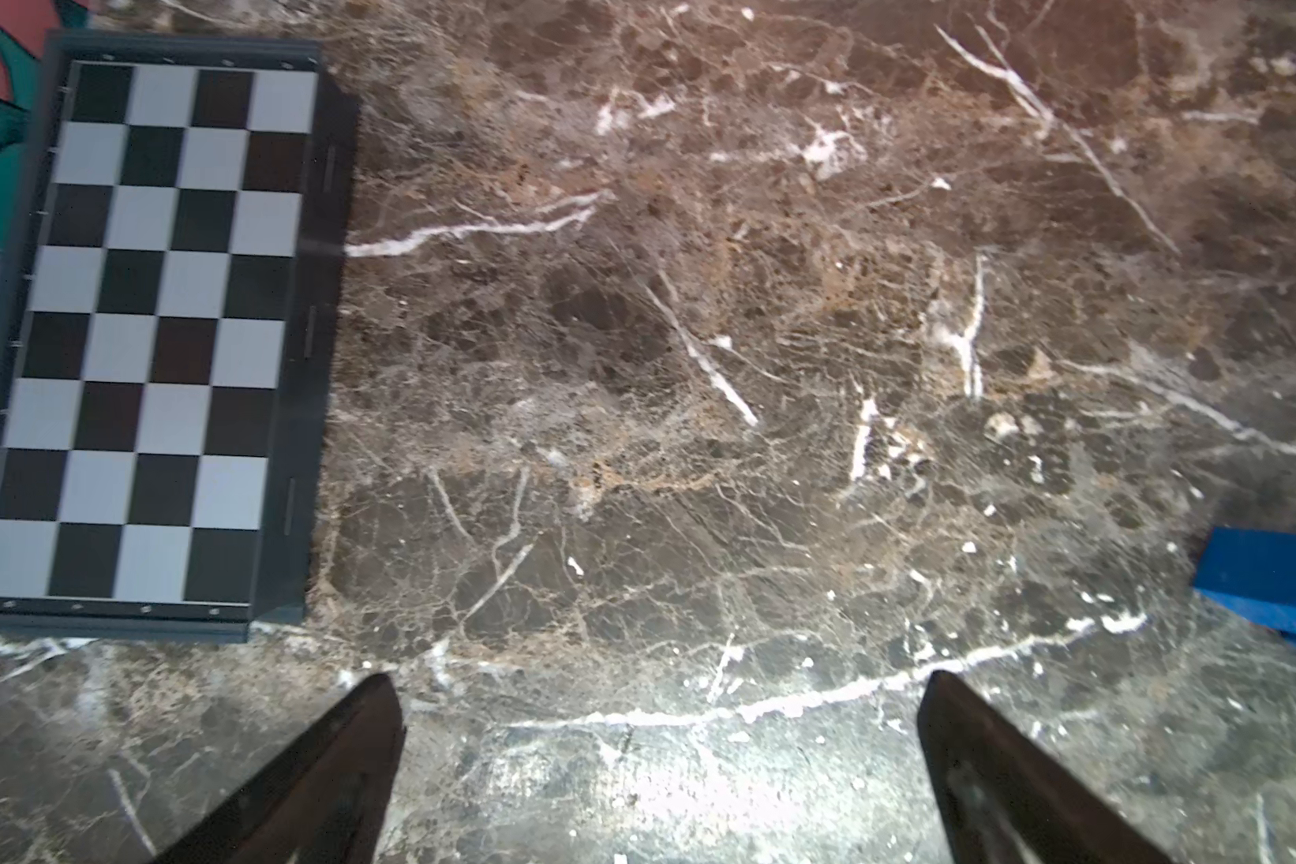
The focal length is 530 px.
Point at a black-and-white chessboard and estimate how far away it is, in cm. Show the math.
Position in the image: (148, 332)
Endpoints: (115, 634), (184, 39)
Size in the image = sqrt((184 - 115)**2 + (634 - 39)**2) = 599 px
Actual size ~ 24.5 cm
Distance = focal length * actual size / size in the image = 530 * 24.5 / 599 = 21.7 cm
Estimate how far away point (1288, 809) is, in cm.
24.5
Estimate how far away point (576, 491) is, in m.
0.258
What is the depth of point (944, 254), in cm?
27.7
